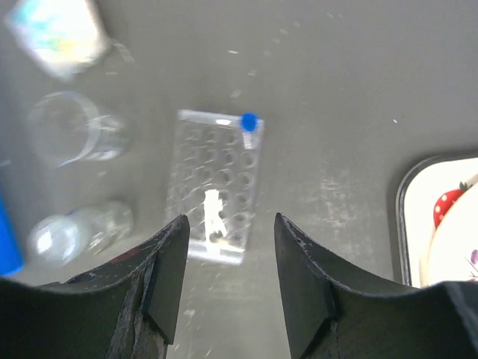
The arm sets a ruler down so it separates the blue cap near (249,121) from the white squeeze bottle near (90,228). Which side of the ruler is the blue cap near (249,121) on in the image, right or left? right
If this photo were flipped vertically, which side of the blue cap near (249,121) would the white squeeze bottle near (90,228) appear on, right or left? left
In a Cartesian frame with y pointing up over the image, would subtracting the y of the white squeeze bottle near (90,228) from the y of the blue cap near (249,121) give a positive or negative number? positive
